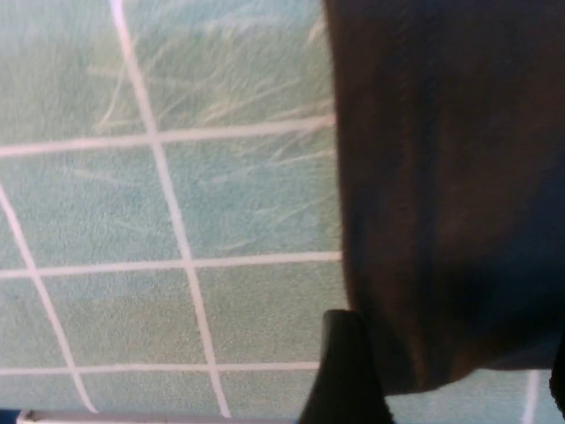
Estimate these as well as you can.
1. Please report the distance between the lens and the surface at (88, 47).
The depth of the surface at (88, 47) is 12.5 cm.
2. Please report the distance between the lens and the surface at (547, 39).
The depth of the surface at (547, 39) is 11.3 cm.
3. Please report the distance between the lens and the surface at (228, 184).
The depth of the surface at (228, 184) is 14.0 cm.
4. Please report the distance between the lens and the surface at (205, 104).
The depth of the surface at (205, 104) is 13.0 cm.
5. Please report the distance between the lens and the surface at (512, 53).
The depth of the surface at (512, 53) is 11.5 cm.
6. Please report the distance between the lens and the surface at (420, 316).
The depth of the surface at (420, 316) is 15.0 cm.
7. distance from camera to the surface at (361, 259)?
Relative to the camera, the surface at (361, 259) sits at a depth of 14.5 cm.
